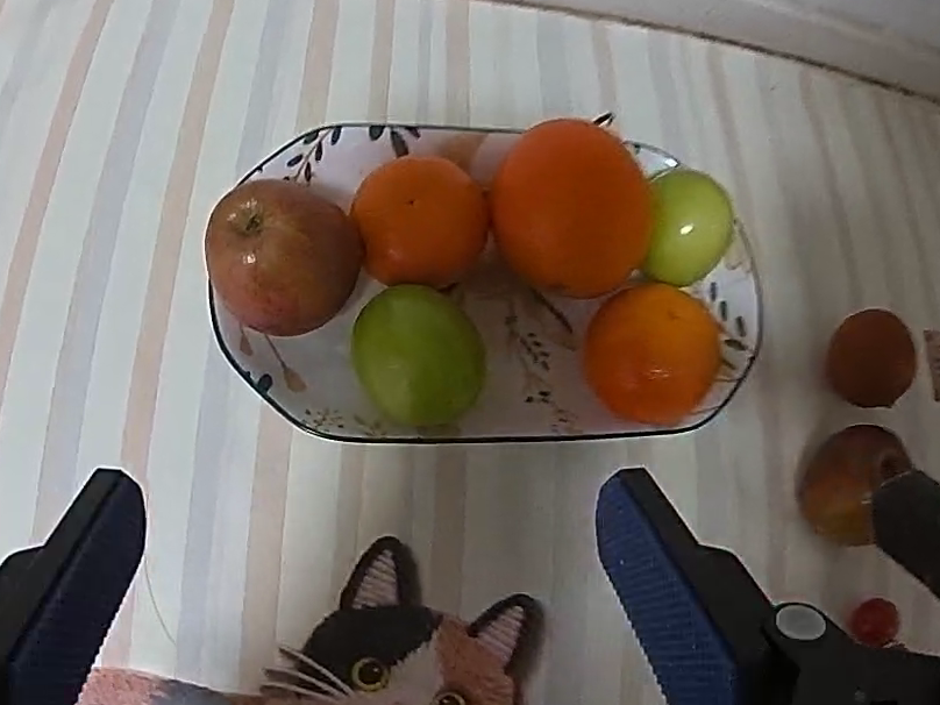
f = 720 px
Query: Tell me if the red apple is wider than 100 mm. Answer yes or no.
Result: no
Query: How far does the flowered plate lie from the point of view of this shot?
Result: about 325 mm
